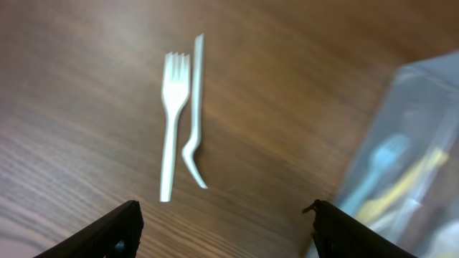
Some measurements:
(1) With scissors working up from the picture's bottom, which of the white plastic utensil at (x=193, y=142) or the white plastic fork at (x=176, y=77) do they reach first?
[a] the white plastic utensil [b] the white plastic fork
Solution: a
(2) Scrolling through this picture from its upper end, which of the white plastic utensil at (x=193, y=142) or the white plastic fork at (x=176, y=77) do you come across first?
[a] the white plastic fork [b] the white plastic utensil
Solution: a
